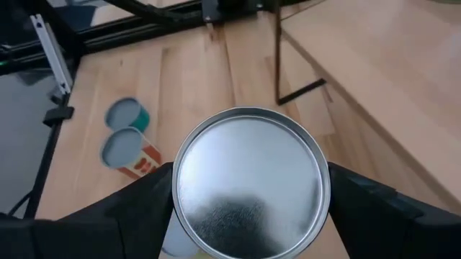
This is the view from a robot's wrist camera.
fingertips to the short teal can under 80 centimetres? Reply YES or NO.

YES

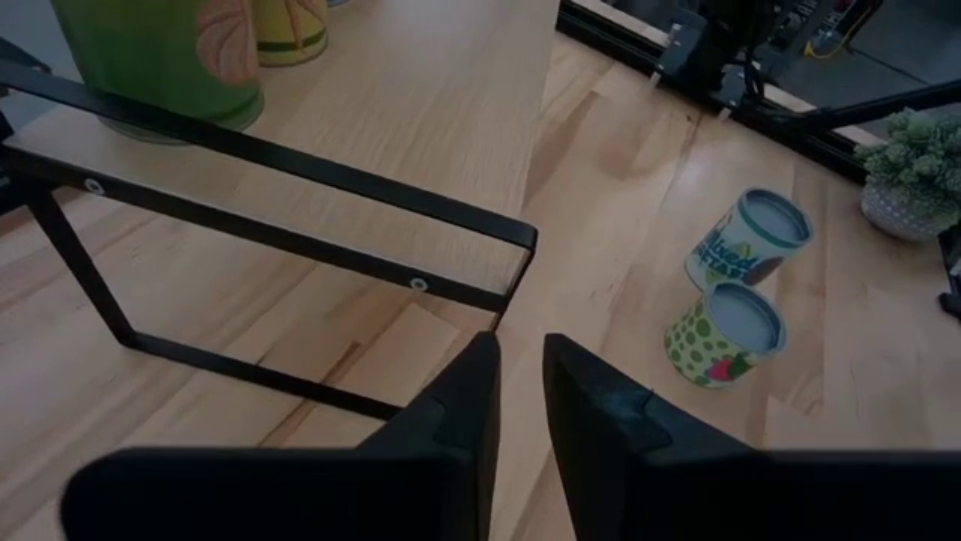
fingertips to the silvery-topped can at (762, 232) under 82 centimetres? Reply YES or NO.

YES

